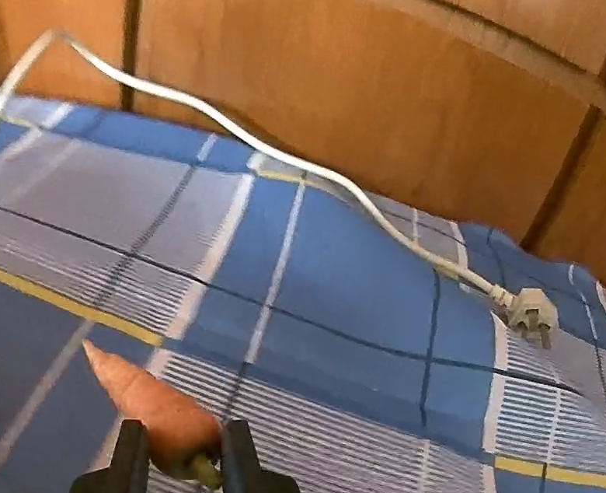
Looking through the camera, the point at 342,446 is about 19.9 cm away.
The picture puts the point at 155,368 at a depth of 20.1 cm.
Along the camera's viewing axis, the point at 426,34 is 33.9 cm out.
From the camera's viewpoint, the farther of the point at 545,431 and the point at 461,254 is the point at 461,254.
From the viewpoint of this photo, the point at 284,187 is 32.0 cm away.
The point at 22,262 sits 22.2 cm from the camera.
